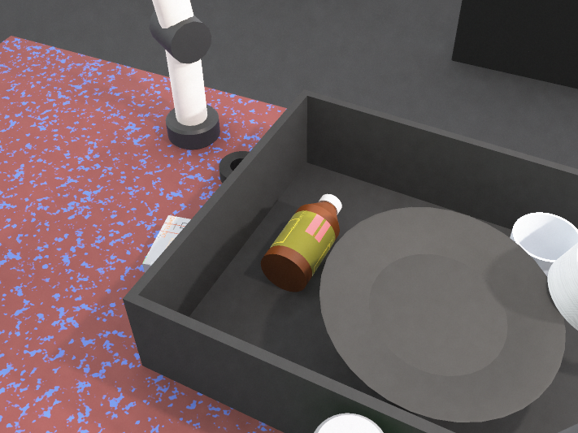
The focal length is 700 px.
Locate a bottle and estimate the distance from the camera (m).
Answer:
[302, 244], 0.817 m

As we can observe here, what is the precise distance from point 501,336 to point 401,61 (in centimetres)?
190.1

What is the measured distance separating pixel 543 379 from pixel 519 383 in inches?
0.90

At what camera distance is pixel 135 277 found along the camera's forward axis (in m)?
0.866

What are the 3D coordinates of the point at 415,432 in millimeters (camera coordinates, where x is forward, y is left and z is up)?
(593, -108, -185)

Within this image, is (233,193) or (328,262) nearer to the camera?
(328,262)

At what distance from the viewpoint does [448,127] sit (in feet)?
7.214

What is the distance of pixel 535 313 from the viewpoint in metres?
0.714

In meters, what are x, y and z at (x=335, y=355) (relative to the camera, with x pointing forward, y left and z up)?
(0.777, -0.052, -0.156)

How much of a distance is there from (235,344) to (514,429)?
30.5cm

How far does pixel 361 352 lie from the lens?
664mm

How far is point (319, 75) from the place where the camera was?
2415 mm

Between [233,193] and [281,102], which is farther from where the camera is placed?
[281,102]

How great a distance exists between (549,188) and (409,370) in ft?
1.057

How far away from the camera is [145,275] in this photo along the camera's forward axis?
2.332ft

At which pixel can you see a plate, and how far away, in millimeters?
[441, 314], 712 millimeters

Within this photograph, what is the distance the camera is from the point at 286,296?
2.749 feet

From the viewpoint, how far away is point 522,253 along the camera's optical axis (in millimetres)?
753

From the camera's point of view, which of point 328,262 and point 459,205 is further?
point 459,205
